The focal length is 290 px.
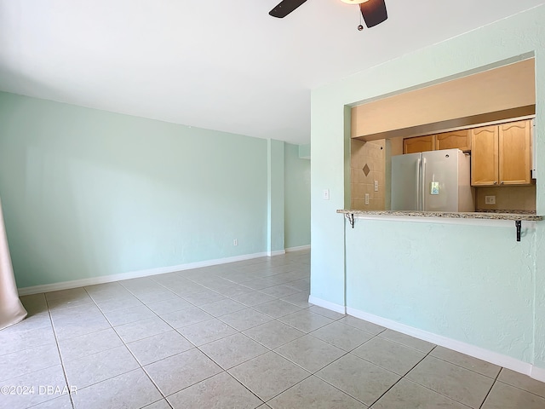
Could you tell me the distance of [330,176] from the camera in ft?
9.87

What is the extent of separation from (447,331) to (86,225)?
426 centimetres

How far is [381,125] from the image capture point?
2721mm

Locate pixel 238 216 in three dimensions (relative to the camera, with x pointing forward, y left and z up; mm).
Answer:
(5496, 654, -218)

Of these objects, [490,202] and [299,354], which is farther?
[490,202]

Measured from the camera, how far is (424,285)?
2367mm

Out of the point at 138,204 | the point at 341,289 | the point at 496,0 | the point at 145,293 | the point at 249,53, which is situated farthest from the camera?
the point at 138,204

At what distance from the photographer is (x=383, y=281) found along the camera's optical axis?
104 inches

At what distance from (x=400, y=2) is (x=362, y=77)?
3.16ft

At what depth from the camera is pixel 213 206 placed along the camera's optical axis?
203 inches

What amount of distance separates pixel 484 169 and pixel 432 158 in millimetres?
717

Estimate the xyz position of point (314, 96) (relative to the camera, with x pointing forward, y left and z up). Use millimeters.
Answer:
(3184, -463, 1184)

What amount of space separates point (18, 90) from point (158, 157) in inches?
68.5

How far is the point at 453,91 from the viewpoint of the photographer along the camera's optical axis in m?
2.26

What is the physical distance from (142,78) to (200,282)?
264cm

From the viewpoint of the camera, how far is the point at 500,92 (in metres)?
2.04

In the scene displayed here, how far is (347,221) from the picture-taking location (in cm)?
288

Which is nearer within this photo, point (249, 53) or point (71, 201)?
point (249, 53)

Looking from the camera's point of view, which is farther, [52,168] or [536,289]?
[52,168]

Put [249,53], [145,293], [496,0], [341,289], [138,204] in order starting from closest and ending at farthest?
[496,0] → [249,53] → [341,289] → [145,293] → [138,204]

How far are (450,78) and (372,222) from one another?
1315mm

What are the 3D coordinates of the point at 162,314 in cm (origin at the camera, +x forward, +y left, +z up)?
(291, 111, -111)

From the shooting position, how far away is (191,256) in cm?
491
